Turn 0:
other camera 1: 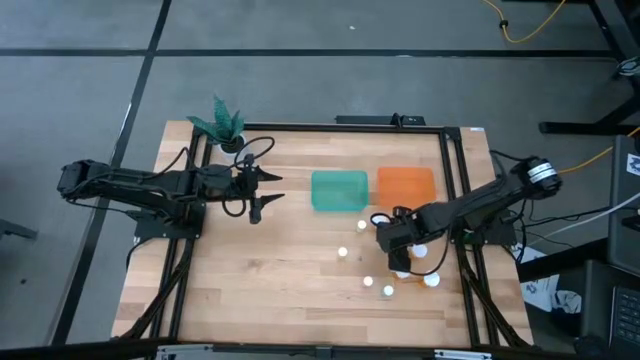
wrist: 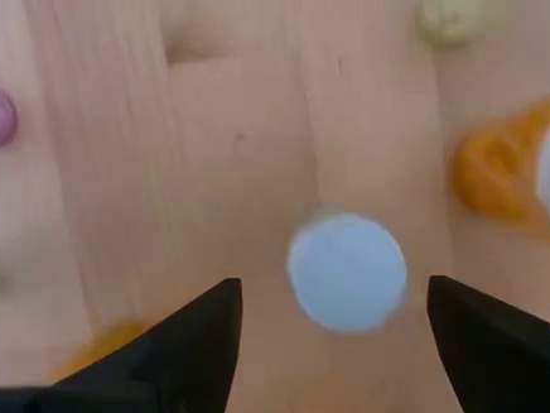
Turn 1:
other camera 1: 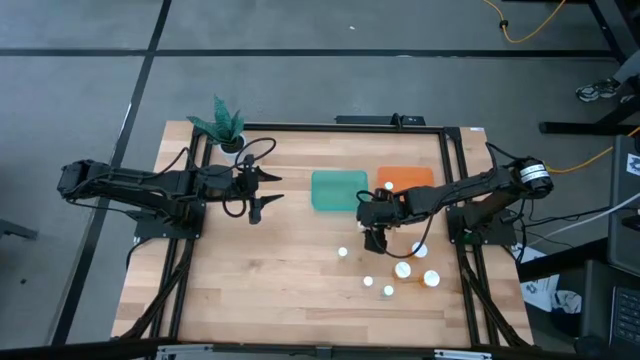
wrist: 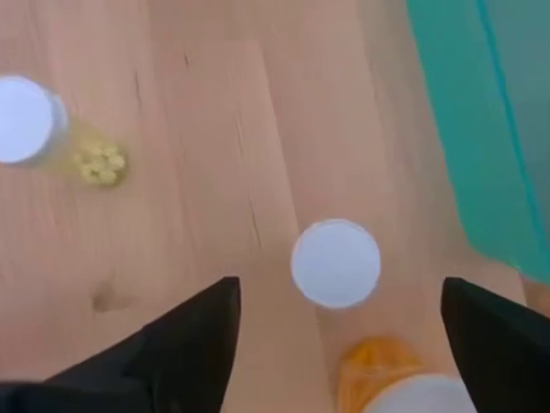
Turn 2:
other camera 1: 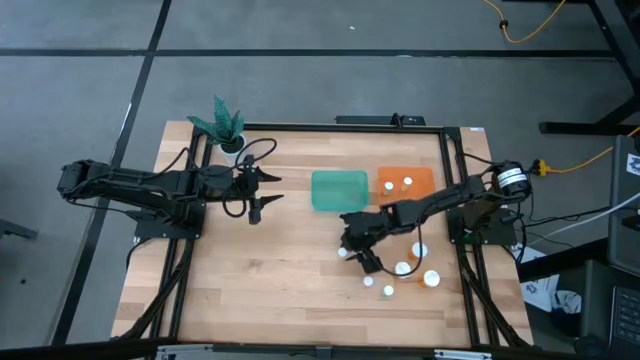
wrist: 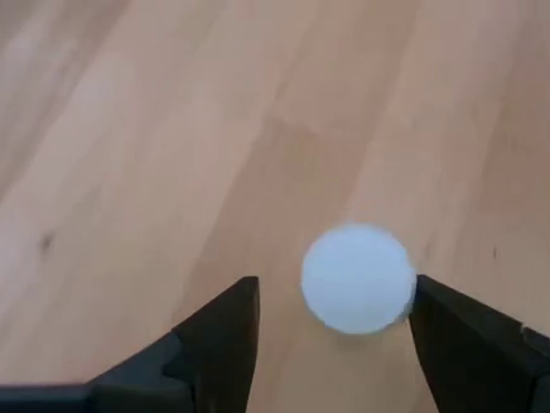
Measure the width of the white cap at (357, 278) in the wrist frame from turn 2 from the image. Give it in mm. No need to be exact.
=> 26 mm
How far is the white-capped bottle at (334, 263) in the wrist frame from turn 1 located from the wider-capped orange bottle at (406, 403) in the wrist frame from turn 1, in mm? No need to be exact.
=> 42 mm
